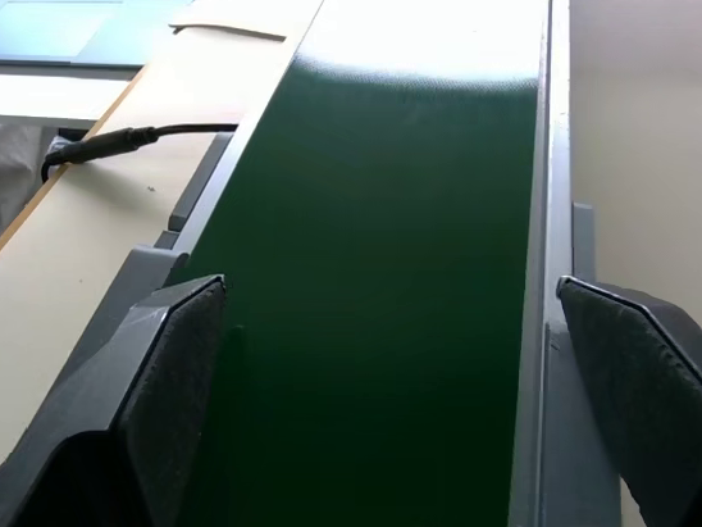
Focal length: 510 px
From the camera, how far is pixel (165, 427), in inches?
about 2.7 in
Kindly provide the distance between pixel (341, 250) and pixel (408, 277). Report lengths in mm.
about 18 mm
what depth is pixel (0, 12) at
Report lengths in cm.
about 43.2 cm
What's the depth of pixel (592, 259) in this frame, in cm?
about 11.2 cm
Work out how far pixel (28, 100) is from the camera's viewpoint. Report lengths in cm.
about 34.7 cm
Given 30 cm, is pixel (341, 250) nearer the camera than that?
yep
